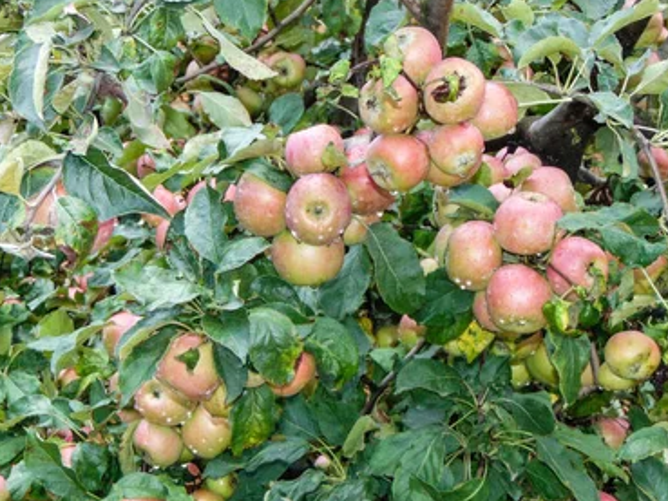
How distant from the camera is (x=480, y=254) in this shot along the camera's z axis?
1.43 meters

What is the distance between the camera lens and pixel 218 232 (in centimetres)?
137

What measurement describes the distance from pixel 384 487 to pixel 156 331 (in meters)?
0.50

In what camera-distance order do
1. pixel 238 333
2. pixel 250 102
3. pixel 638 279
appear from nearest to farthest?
pixel 238 333 → pixel 638 279 → pixel 250 102

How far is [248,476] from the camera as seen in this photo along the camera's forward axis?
1760mm

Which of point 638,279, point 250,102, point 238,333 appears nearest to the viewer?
point 238,333

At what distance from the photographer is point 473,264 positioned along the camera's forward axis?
4.70ft

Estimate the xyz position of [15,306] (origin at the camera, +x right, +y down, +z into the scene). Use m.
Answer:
(-0.58, 0.10, 2.06)

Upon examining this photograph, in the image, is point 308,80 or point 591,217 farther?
point 308,80

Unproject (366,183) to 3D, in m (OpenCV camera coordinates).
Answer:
(0.04, -0.08, 1.43)

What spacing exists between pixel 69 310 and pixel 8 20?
0.59 metres

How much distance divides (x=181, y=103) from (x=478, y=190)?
1230mm

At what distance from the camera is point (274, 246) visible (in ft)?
4.77

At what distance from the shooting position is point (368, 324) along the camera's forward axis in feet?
6.64

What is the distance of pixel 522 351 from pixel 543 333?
0.05 m

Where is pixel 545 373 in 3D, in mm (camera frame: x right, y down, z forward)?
(300, 175, 1629)

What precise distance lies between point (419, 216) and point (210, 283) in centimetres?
38

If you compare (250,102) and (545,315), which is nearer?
(545,315)

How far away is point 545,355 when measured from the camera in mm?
1601

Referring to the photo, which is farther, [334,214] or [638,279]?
[638,279]

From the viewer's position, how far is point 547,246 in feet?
4.63

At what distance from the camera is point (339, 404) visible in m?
1.70

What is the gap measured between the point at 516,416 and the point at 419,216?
325 mm
